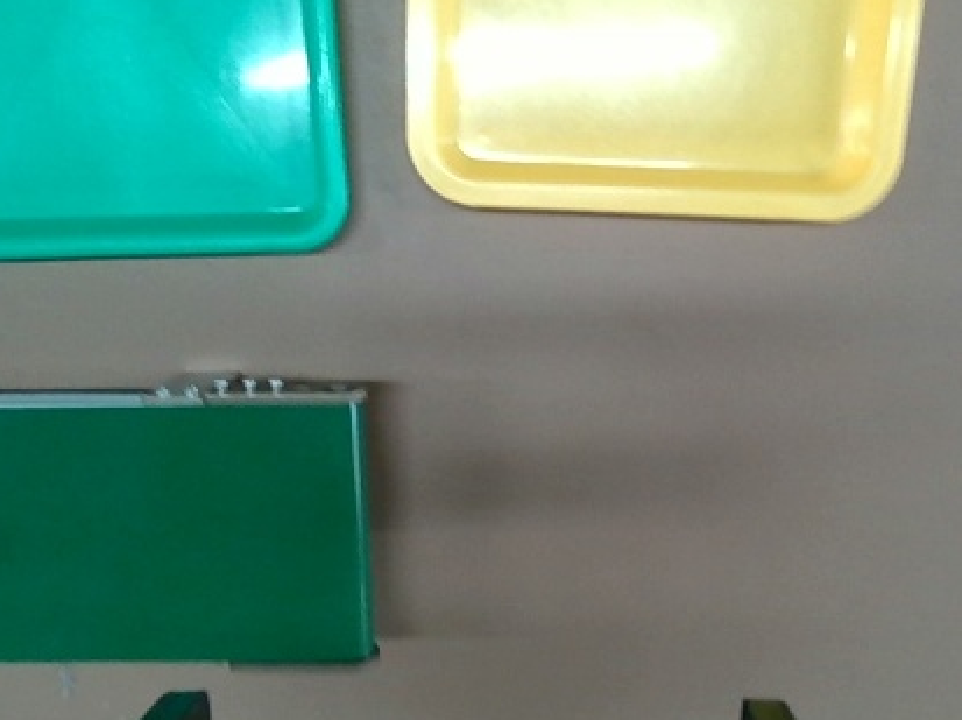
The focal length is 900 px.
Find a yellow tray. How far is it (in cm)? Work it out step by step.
Pixel: (665, 22)
Edges: (408, 25), (918, 25)
Size in pixels = 918 − 408 = 510 px
Actual size ≈ 26.8 cm
Depth = focal length × actual size / size in pixels = 900 × 26.8 / 510 = 47.3 cm
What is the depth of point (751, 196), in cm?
49.1
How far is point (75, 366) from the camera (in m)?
0.530
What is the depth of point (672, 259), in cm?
51.7
